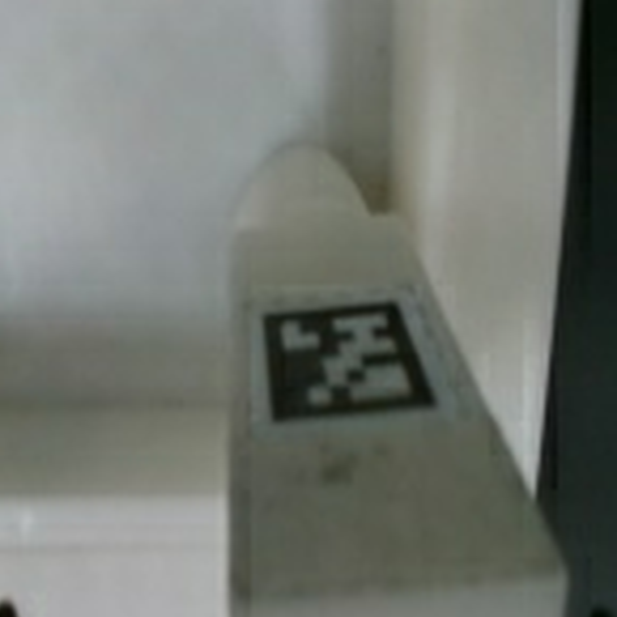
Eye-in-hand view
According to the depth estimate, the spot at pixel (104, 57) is 14.4 cm from the camera.
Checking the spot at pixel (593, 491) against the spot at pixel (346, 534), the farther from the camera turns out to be the spot at pixel (593, 491).
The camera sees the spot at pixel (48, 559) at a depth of 13.7 cm.
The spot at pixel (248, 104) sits 14.9 cm from the camera.
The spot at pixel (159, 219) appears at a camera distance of 15.2 cm.
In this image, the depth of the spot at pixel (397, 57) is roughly 14.5 cm.
